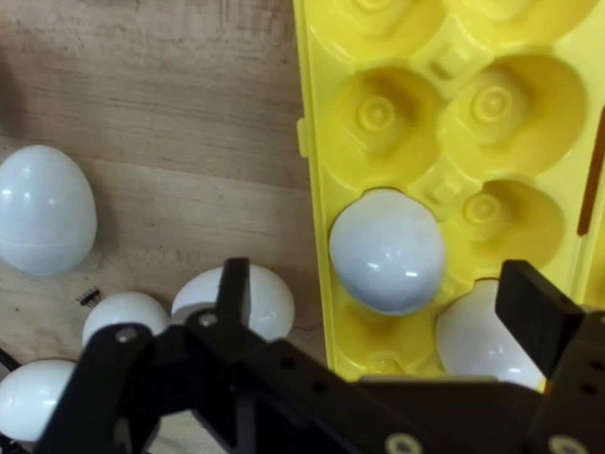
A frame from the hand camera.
Prompt: What distance is pixel column 79, row 138 from the camera at?
A. 70.5 cm
B. 39.2 cm
C. 21.8 cm
D. 126.9 cm
Response: C

Prompt: I'm checking: pixel column 215, row 43 further than 8.4 cm from the camera?
A. No
B. Yes
Response: B

Prompt: Pixel column 338, row 264 is how far from the camera?
A. 33.4 cm
B. 17.6 cm
Response: B

